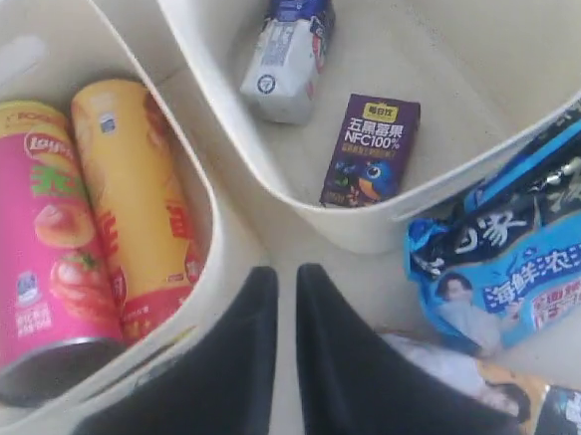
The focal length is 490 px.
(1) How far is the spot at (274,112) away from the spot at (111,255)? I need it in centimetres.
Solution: 16.3 centimetres.
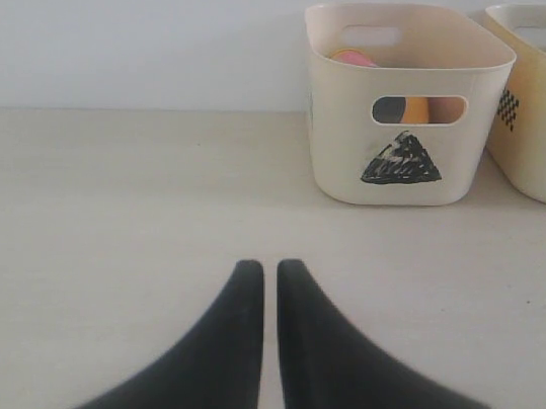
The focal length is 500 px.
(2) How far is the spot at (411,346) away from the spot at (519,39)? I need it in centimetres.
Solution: 31.5 centimetres.
